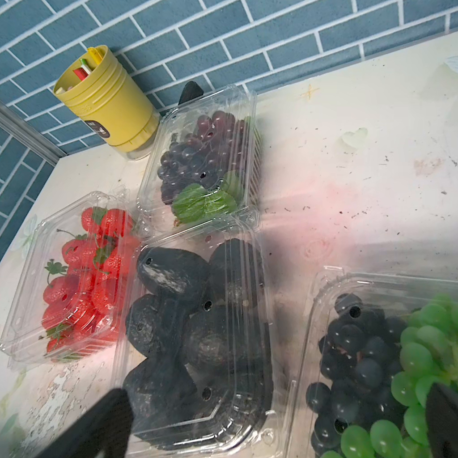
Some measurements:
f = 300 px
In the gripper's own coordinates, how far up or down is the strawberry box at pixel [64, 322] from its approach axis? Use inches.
The gripper's vertical error to the strawberry box at pixel [64, 322], expressed in its own frame, is 6.6in down.

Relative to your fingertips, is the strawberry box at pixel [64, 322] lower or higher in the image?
The strawberry box at pixel [64, 322] is higher in the image.

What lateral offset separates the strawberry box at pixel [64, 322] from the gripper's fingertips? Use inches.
Best guess: 9.6in left.

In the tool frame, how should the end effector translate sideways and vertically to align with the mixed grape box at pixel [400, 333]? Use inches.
Aligning the claw with the mixed grape box at pixel [400, 333] in the gripper's own frame takes 3.5in right and 2.7in down.

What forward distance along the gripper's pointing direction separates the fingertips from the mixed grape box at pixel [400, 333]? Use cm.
Something like 9.4cm.

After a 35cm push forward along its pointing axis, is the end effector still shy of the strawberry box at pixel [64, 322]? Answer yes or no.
No.

